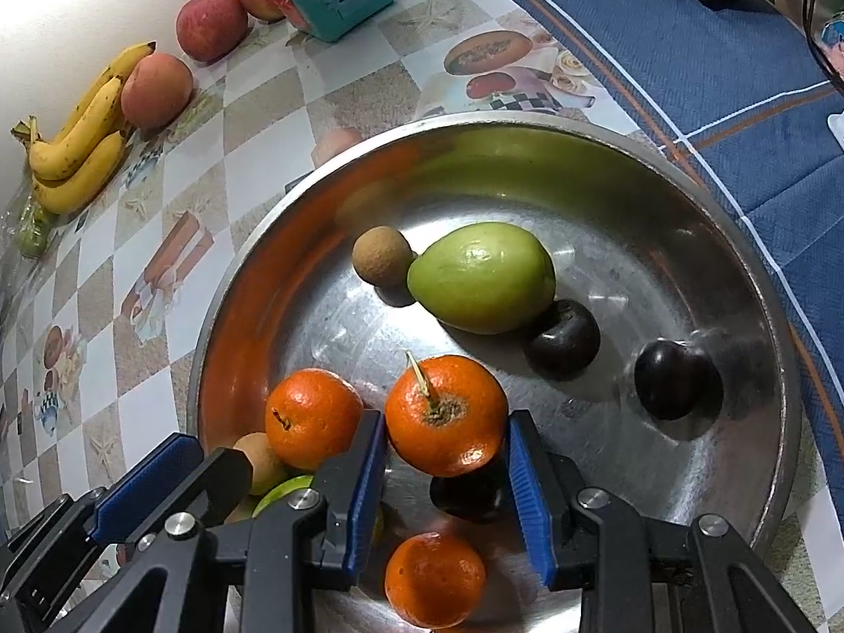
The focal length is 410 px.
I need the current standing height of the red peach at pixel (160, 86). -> 5.7 cm
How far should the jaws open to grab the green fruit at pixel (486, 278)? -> 4.4 cm
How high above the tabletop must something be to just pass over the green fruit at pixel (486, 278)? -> 3.8 cm
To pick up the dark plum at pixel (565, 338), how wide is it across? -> 2.8 cm
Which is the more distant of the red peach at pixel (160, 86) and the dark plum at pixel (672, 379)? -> The red peach
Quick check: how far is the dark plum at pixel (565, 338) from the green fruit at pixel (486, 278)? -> 3.4 cm
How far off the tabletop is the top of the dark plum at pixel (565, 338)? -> 2.1 cm
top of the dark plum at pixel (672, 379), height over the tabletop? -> 2.4 cm
